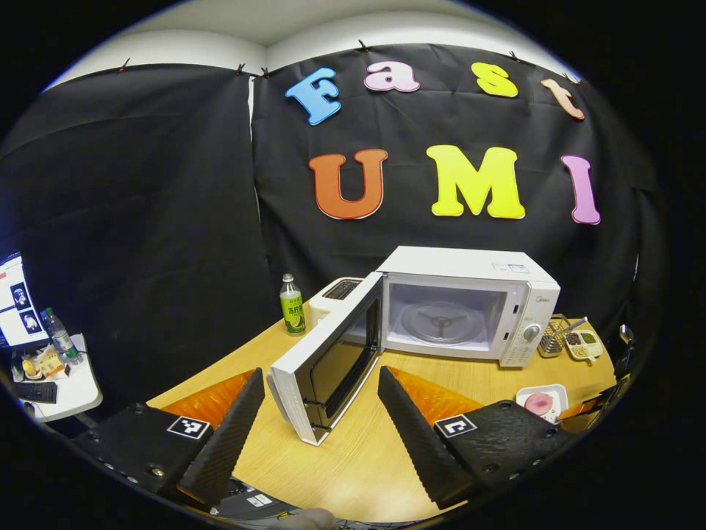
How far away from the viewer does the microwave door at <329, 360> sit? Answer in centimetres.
Looks like 29.8 centimetres.
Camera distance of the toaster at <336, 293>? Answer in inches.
Maybe 23.2 inches.
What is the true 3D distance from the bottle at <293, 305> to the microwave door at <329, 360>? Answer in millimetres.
Close to 344 millimetres.
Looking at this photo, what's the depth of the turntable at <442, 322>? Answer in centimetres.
Close to 58.7 centimetres.
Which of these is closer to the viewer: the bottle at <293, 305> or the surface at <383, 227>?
The bottle at <293, 305> is nearer.
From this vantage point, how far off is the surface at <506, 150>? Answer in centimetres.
Looks like 61.6 centimetres.
